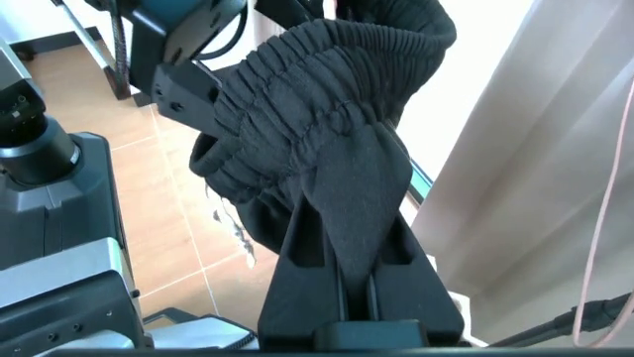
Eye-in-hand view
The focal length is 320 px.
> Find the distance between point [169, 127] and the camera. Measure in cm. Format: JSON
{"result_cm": 171.3}
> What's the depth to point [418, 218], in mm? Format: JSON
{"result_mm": 1111}
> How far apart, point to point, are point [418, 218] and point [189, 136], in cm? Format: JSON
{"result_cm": 121.8}
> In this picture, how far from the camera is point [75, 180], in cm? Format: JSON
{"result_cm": 47.4}
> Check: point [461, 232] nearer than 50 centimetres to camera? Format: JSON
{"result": false}
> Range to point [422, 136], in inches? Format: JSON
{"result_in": 56.2}
